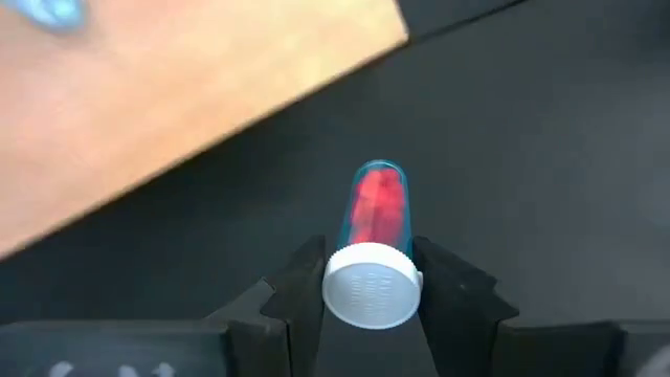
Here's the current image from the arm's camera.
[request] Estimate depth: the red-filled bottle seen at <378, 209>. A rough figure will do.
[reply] ~10cm
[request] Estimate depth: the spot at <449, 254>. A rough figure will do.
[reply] ~9cm
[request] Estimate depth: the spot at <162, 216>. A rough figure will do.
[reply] ~20cm
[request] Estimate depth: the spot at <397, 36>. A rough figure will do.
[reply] ~19cm
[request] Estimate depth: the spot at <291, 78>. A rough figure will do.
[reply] ~17cm
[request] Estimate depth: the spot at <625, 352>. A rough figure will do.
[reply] ~4cm
